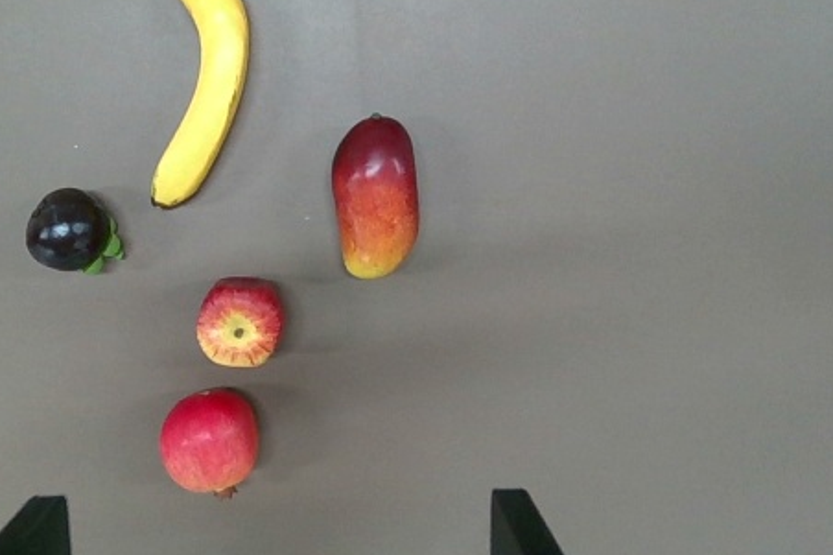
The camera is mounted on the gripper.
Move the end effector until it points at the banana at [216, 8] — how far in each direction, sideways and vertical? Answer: Left by 2.8 in / up by 7.7 in
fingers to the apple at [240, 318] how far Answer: 14.2 in
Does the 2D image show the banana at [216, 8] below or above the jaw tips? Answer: Above
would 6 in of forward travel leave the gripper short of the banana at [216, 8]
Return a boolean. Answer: True
